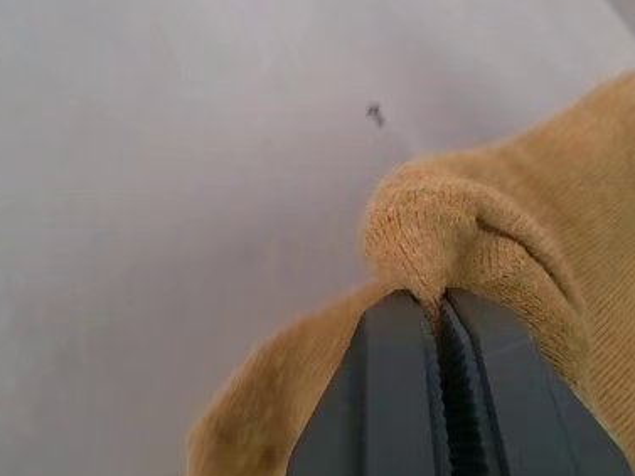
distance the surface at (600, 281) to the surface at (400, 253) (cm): 6.3
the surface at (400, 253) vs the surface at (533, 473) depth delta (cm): 3.7
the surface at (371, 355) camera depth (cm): 7.5
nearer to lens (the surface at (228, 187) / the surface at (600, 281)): surface at (600, 281)
